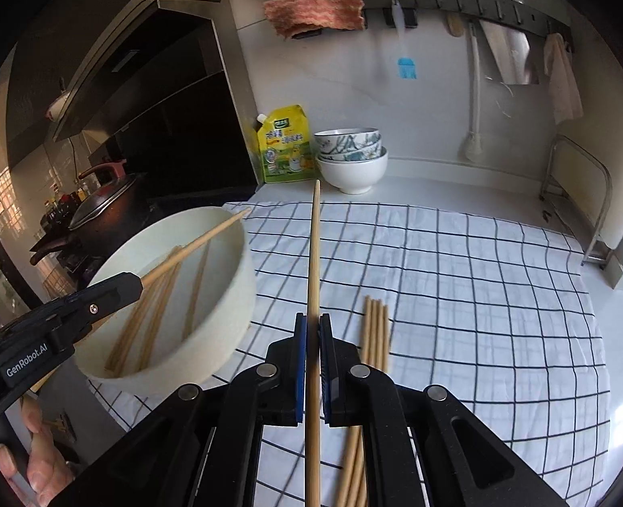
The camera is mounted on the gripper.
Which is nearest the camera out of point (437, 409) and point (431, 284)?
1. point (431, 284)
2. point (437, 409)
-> 2.
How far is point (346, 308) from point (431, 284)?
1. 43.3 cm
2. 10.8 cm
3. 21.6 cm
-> 2.
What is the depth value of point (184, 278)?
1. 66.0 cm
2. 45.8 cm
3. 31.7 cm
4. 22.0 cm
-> 3.
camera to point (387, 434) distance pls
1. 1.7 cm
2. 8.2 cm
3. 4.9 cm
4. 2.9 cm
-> 3.
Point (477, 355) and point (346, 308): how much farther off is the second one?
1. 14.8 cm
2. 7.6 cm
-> 2.
